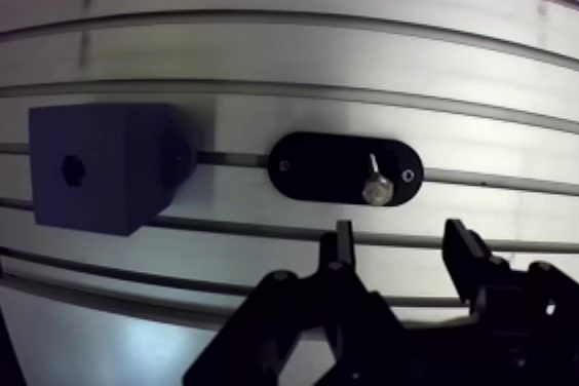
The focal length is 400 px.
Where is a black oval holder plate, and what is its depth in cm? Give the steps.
Pixel: (344, 169)
Endpoints: (266, 163), (424, 175)
Size in the image = sqrt((424 - 266)^2 + (175 - 163)^2) = 158 px
Real size: about 10.6 cm
Depth = focal length * real size / size in the image = 400 * 10.6 / 158 = 26.8 cm
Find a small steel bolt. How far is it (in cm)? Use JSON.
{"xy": [377, 187], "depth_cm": 21.7}
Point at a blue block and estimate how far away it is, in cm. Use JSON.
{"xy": [97, 164], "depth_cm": 19.4}
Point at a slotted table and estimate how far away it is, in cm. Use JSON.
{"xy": [533, 123], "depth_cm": 26.8}
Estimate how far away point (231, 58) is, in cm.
24.9
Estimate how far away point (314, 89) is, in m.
0.261
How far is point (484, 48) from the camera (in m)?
0.250
